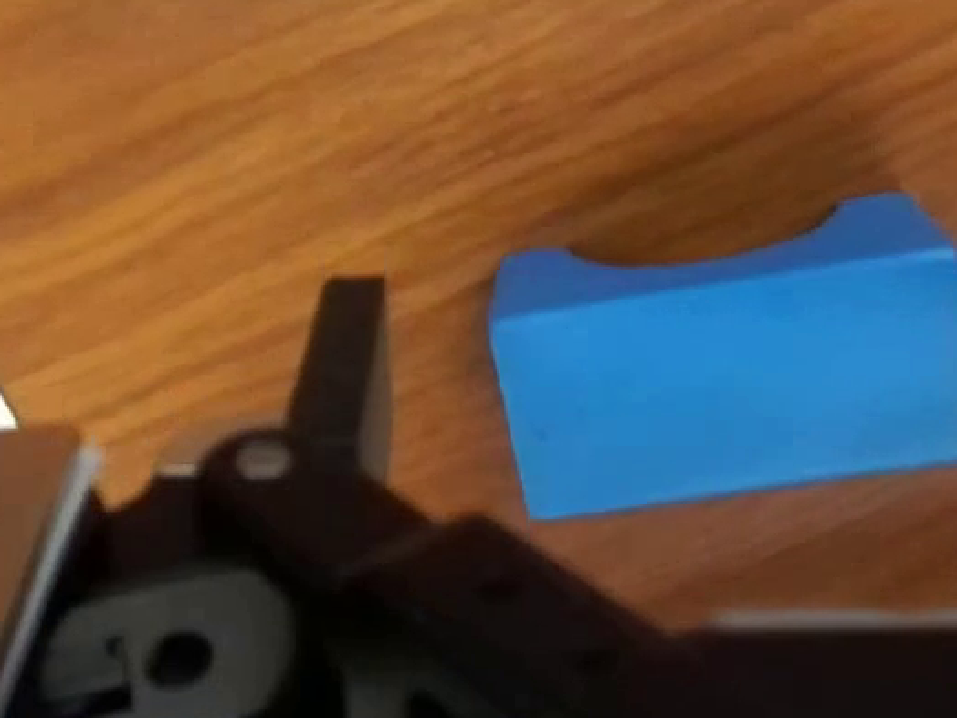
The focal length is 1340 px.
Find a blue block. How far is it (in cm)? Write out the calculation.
Location: (769, 366)
Edge pixels: (717, 259), (755, 488)
Size in pixels = sqrt((755 - 717)^2 + (488 - 259)^2) = 232 px
Physical size ≈ 3.2 cm
Depth = focal length * physical size / size in pixels = 1340 * 3.2 / 232 = 18.5 cm
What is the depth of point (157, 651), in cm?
11.2
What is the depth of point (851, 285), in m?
0.176
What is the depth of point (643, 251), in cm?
20.6
